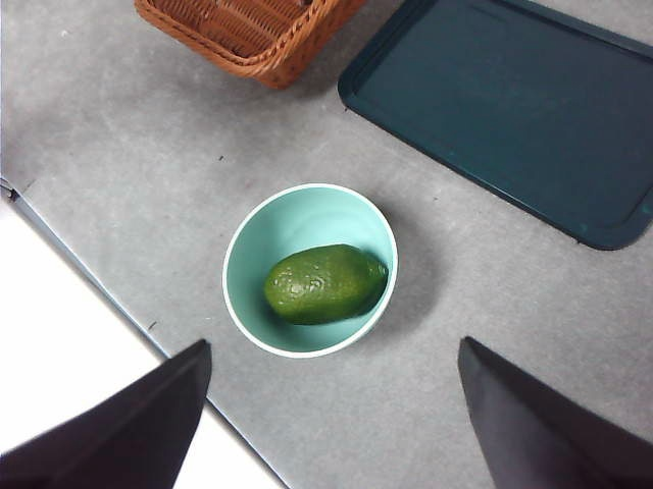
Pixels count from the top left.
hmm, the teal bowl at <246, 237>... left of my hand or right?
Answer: left
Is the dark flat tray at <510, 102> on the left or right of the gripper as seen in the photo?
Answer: right
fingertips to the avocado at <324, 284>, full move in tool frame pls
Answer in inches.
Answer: 0.3 inches left / 2.4 inches down / 6.5 inches forward
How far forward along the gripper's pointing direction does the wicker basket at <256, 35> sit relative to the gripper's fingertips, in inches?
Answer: about 15.6 inches
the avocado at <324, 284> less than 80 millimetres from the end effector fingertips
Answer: no
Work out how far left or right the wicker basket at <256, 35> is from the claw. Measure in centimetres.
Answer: 7.7 centimetres left
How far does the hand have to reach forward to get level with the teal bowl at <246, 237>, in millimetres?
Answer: about 200 millimetres
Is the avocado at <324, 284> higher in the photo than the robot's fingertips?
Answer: yes
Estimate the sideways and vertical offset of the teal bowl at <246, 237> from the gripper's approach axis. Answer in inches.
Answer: 2.5 inches left / 1.6 inches down
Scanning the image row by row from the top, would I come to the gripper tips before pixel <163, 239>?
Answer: no
